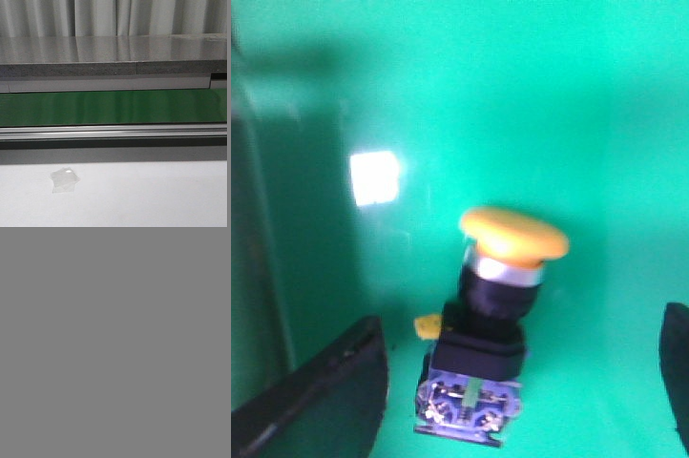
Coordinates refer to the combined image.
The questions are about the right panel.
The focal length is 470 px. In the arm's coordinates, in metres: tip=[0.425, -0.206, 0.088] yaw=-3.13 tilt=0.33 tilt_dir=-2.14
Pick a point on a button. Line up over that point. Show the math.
Button: at (495, 316)
Going straight down, the gripper lands at: (508, 306)
Gap right in the picture ≈ -0.005 m
Gap up in the picture ≈ -0.003 m
Picture right, in the arm's axes = (cos(yaw), sin(yaw)) = (cos(-3.13), sin(-3.13)) = (-1.000, -0.012)
Picture up, in the arm's axes = (-sin(yaw), cos(yaw)) = (0.012, -1.000)
Move = gap right · picture right + gap up · picture up = -0.005 · (-1.000, -0.012) + (-0.003) · (0.012, -1.000) = (0.005, 0.003) m
Goal = tip + move = (0.425, -0.206) + (0.005, 0.003) = (0.430, -0.203) m
Distance to move = √(0.005² + 0.003²) = 0.006 m
Already lined up (within 0.02 m)? 0.006 < 0.02, so yes
